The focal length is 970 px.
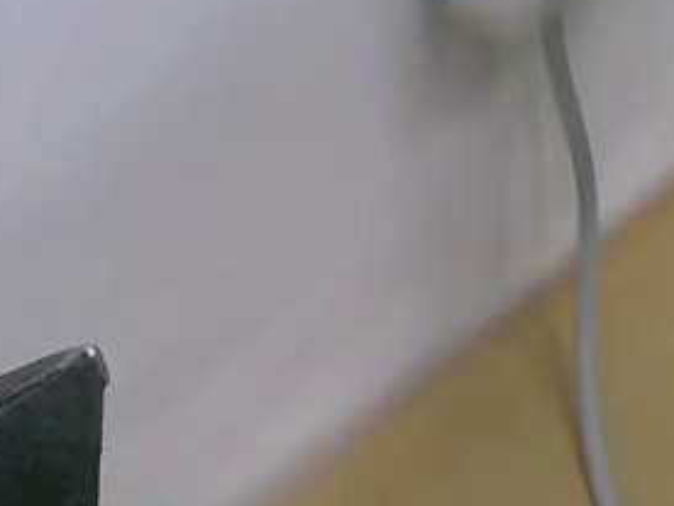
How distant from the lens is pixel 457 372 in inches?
15.22

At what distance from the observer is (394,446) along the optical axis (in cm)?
36.3

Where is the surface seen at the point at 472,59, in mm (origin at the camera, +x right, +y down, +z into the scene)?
(41, -58, 292)

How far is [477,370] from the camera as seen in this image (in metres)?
0.39

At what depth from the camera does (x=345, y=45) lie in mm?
255

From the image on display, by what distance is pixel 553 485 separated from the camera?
0.36 metres

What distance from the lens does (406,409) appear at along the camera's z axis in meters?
0.37

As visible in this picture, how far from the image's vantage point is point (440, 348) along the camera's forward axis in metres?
0.39

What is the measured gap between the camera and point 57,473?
9.0 centimetres

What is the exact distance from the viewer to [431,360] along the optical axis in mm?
389
